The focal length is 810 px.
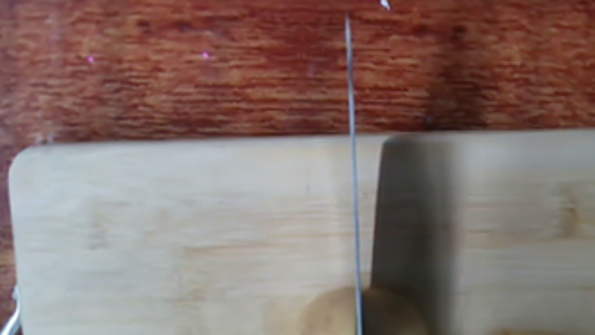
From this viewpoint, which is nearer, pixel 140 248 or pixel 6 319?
pixel 140 248

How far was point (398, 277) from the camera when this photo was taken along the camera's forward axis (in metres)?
0.30

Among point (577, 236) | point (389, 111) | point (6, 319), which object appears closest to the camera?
point (577, 236)

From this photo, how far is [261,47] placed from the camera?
0.31 m

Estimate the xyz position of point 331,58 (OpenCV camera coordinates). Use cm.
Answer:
(1.3, -4.1, 31.0)

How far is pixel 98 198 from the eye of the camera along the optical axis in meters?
0.31

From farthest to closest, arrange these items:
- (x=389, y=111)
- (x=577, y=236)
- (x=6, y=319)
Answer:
(x=6, y=319) > (x=389, y=111) > (x=577, y=236)

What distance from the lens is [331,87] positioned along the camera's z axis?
12.27 inches

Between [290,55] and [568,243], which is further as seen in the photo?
[290,55]

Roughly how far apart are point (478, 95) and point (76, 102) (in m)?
0.15

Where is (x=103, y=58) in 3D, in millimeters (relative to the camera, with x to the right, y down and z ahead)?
(-72, -41, 319)

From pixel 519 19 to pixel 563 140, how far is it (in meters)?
0.05

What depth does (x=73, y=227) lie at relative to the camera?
31.0 cm

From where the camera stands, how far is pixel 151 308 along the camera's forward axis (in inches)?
12.19

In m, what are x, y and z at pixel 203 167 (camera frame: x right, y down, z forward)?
(-0.034, 0.000, 0.302)

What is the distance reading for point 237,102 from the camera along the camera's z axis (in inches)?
12.43

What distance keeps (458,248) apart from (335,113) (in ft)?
0.23

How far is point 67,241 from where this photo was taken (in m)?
0.31

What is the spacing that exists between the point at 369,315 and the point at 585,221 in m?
0.09

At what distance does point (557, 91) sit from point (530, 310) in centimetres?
8.3

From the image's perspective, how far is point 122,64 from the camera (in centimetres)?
31.9

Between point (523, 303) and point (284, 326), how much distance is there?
0.09 m

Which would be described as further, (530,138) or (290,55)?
(290,55)
